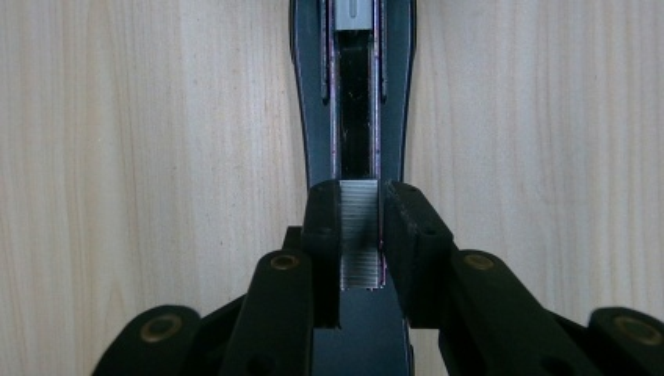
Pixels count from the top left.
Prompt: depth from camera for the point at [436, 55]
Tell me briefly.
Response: 15.1cm, roughly.

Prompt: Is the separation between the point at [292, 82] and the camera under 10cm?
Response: no

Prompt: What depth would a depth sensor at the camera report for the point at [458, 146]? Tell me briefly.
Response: Somewhere near 15.3cm.

